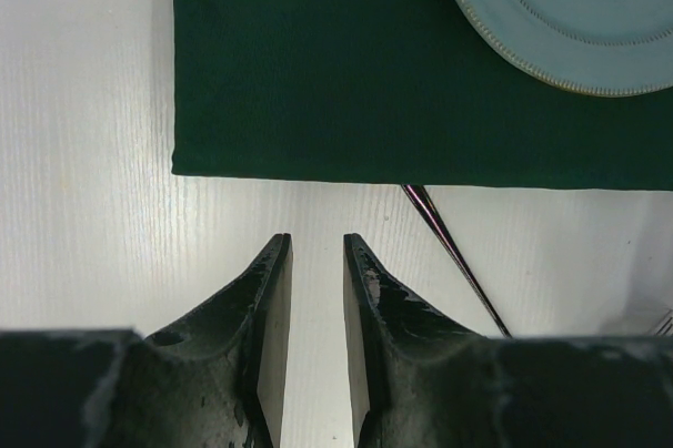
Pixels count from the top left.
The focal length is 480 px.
If the pale plate @ <614, 1> slid sideways at a constant speed, which way, left or right, would get it out of the photo later? Left
If each half of the frame held a separate inventory, which half's inventory, right or left, would contain the pale plate @ <614, 1>? Right
